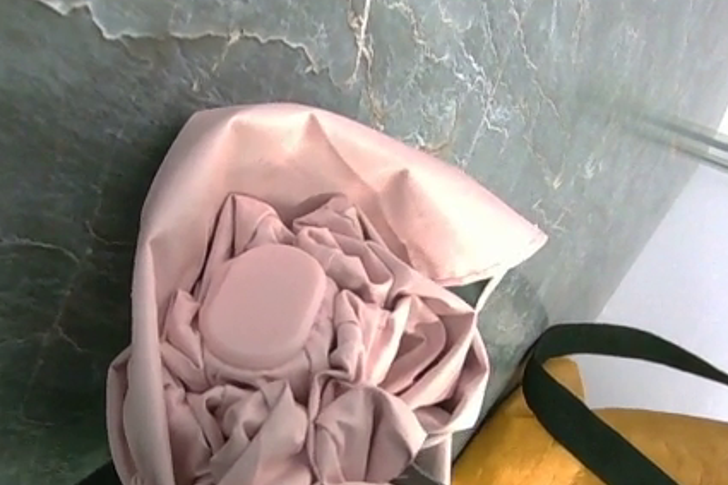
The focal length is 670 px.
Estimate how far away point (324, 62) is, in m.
0.126
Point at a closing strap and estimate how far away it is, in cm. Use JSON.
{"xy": [605, 451], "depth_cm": 44.6}
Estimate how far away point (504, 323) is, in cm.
37.9
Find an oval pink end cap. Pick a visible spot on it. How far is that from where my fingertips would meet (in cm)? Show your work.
Where the fingertips would meet: pixel (261, 421), depth ~ 14.9 cm
Oval pink end cap: pixel (257, 312), depth ~ 10.1 cm
Forward = object depth - fingertip depth = 10.1 - 14.9 = -4.8 cm
Right of the fingertips ~ 0.0 cm
Down from the fingertips ~ -2.3 cm
Straight-line distance = sqrt(forward**2 + right**2 + down**2) = sqrt((-4.8)**2 + 0.0**2 + (-2.3)**2) = 5.3 cm
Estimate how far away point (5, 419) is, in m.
0.111
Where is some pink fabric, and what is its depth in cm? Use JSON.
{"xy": [266, 424], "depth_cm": 9.4}
